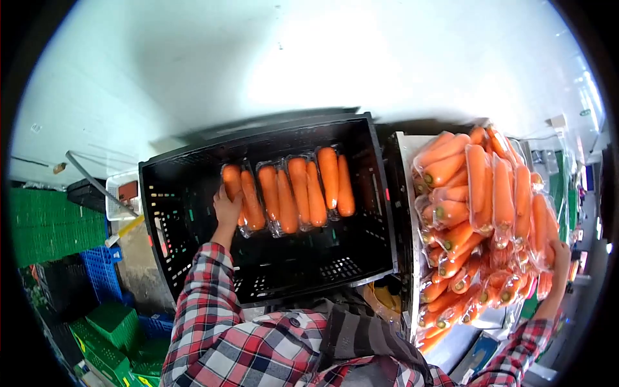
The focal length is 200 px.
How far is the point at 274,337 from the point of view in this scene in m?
0.164

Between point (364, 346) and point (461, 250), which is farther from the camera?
point (461, 250)

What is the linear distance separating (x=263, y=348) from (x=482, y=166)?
0.565 meters

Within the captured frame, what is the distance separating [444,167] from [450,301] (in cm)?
39.1

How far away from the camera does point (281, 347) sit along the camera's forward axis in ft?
0.520

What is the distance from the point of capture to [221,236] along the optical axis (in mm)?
416

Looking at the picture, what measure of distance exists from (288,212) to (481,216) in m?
0.520

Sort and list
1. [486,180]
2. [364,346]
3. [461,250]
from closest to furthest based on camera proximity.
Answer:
[364,346] → [486,180] → [461,250]

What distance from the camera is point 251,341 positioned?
0.490 ft

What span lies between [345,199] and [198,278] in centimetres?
44.3

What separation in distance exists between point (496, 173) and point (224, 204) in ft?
2.304

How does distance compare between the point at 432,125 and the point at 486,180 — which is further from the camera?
the point at 432,125

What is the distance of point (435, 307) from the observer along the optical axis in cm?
43.0

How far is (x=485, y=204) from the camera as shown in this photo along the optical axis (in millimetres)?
333

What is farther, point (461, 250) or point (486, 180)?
point (461, 250)

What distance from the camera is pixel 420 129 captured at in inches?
22.31

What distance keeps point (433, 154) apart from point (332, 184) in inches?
11.72

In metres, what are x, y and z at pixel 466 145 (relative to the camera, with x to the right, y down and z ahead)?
(0.405, -0.128, 0.400)

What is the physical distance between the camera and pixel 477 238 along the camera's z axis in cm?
41.5

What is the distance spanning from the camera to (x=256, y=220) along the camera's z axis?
56.5 cm

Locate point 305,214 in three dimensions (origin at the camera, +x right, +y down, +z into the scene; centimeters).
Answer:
(-2.3, 6.0, 58.6)

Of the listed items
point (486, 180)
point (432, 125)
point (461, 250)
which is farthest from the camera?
point (432, 125)

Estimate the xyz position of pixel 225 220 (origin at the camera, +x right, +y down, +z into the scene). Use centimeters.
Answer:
(-21.6, 6.4, 45.0)
